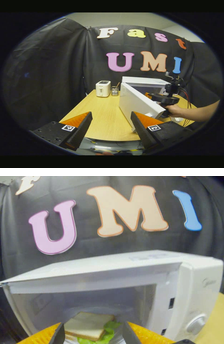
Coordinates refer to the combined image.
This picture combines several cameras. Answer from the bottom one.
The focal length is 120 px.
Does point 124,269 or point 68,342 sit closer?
point 124,269

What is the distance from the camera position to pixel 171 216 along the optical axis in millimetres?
525

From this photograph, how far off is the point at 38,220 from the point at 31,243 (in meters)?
0.146

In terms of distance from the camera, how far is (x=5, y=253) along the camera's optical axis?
19.16 inches

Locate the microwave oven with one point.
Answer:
(195, 288)

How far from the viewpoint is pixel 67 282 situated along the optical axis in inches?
5.92

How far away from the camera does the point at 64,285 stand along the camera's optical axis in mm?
151

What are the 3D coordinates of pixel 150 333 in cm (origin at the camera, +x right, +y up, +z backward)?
(4.7, -8.6, -9.6)

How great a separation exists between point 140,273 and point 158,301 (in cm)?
6.8

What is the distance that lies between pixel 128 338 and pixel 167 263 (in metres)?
0.122

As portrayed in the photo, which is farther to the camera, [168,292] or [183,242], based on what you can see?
[183,242]

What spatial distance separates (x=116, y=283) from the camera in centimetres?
15.9

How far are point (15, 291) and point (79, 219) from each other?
46.2 cm

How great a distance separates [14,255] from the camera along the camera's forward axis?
0.496 metres

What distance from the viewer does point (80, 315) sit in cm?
28.0

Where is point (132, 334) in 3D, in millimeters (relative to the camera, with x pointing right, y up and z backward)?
(26, -85, -95)

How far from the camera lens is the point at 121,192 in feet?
1.642

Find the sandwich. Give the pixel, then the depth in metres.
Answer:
(89,329), 0.215 metres

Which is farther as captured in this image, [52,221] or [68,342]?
[52,221]
